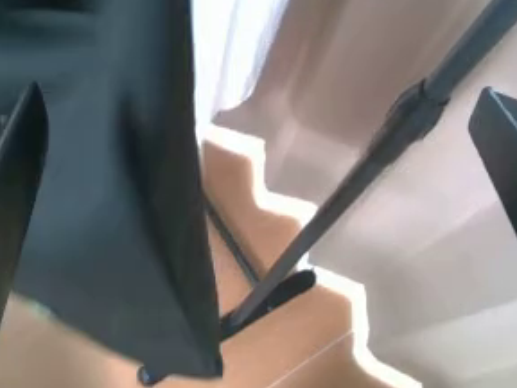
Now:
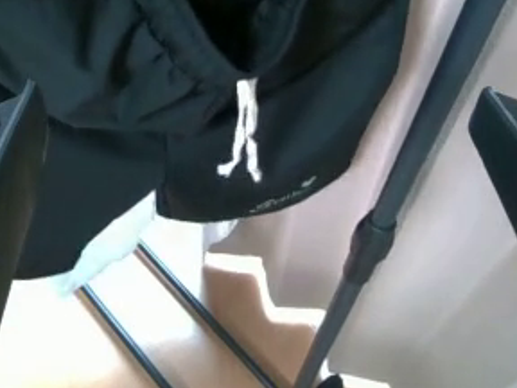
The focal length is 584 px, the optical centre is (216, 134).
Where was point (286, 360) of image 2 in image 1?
[266, 245]
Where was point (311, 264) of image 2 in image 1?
[313, 156]
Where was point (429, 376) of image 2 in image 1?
[405, 288]
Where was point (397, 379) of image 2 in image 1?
[374, 284]
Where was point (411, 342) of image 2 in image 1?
[397, 252]
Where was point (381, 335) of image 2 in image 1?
[368, 240]
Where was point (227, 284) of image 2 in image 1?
[221, 162]
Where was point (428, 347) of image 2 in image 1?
[412, 260]
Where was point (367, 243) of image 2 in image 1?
[407, 115]
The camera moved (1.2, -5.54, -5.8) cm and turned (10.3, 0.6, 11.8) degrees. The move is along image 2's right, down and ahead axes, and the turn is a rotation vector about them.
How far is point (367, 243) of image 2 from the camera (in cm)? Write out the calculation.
Same point in image 1: (407, 115)
Lens distortion: small
Without the rotation = (407, 115) rotated by (-10.3, -0.6, -11.8) degrees = (404, 181)
Shift in y = 181 − 243 = -62 px
Pixels from centre = 181 − 134 = 47 px
Depth = (focal length × move down − pixels from centre × move ahead) ÷ shift = (584 × (-5.54) − 47 × (-5.8)) ÷ (-62) = (-3235.36 − (-272.6)) ÷ (-62) = -2962.76 ÷ (-62) = 47.8 cm
